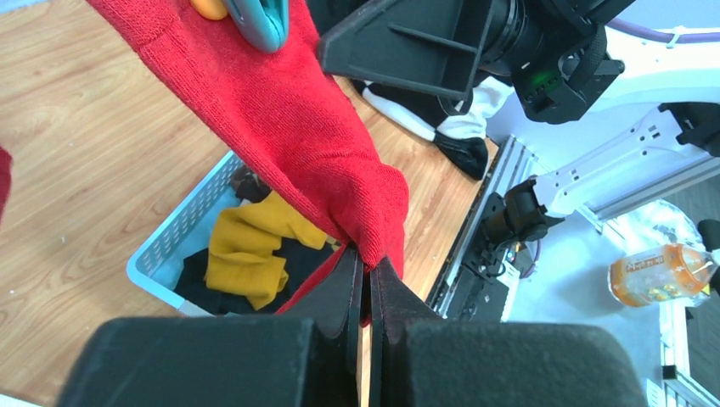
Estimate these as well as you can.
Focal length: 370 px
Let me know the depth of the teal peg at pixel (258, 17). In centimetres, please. 12.2cm
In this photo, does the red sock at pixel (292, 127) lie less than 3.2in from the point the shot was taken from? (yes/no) no
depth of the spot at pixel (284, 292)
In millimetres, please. 449mm
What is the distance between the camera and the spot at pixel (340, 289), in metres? 0.095m
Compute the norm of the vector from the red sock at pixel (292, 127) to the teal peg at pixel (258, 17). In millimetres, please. 38mm
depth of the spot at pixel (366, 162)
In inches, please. 5.2in
